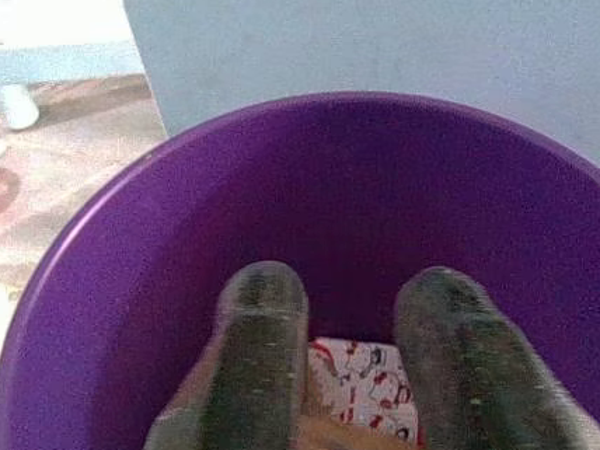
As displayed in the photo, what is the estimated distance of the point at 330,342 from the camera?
46.3cm

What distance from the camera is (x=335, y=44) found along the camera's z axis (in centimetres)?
37.1

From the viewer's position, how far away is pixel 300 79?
391 millimetres

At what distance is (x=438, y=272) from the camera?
9.5cm

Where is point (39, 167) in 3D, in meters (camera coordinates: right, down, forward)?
(-0.527, -0.116, 1.174)

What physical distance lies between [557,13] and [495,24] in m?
0.04

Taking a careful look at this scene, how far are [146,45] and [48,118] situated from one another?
3.239 ft

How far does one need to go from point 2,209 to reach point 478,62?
40.05 inches

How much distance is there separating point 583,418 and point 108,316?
10.32 inches

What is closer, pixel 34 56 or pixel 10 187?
pixel 34 56

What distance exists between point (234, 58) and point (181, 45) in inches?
1.41

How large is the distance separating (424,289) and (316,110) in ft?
0.75

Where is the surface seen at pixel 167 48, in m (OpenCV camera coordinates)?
(-0.088, -0.118, 0.388)

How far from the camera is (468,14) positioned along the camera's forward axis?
1.132 feet

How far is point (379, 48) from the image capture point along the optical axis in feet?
1.21

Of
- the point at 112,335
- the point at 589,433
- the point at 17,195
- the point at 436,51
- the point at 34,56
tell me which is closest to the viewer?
the point at 589,433

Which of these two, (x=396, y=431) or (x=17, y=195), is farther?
(x=17, y=195)

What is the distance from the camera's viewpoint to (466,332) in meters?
0.08

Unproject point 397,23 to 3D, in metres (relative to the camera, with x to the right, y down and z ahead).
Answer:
(0.060, -0.124, 0.355)

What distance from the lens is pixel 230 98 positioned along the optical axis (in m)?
0.41

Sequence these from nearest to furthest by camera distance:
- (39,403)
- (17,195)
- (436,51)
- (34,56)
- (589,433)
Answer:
1. (589,433)
2. (39,403)
3. (436,51)
4. (34,56)
5. (17,195)

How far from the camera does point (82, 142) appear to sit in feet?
3.96

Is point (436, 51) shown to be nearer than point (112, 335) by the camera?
No
